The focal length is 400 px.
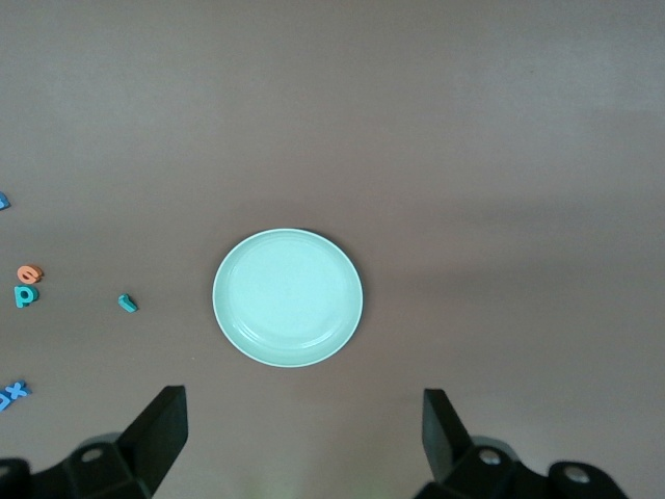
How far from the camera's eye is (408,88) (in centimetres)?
48.6

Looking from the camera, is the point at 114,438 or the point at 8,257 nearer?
the point at 114,438

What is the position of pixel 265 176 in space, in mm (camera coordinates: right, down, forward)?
(-88, -95, 512)

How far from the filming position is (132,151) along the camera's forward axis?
0.501m

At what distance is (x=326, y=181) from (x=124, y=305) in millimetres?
325

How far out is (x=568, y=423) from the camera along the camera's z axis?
2.035 ft

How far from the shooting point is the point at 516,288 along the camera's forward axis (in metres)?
0.557

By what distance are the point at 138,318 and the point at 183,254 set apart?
120 mm

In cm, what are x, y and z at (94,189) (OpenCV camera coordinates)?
(-31.1, -7.9, 51.4)

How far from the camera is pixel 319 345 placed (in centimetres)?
56.5

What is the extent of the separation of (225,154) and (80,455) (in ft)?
1.453

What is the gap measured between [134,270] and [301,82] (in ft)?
1.093

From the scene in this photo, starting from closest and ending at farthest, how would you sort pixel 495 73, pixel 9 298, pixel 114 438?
pixel 114 438 → pixel 495 73 → pixel 9 298

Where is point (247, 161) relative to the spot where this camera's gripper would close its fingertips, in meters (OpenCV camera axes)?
(-0.099, -0.173, 0.343)

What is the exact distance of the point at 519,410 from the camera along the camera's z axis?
612 mm

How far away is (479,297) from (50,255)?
0.589m

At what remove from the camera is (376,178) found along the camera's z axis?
1.687 ft

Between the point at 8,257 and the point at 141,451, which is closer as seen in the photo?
the point at 141,451

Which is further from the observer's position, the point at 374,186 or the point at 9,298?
the point at 9,298

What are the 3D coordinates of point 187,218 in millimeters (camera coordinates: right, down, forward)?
(-193, -42, 526)

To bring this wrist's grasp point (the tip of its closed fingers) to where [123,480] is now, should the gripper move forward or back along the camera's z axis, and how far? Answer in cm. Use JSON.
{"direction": "back", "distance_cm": 6.9}

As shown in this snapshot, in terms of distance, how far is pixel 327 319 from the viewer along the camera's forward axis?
1.841ft

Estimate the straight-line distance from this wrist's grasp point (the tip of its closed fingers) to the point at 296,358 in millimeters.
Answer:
414

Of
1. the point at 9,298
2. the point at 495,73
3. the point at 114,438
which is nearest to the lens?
the point at 114,438

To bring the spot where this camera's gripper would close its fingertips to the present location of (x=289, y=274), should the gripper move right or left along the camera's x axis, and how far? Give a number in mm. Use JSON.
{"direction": "left", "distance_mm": 51}

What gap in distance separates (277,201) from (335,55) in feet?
0.619

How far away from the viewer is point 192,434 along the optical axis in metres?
0.619
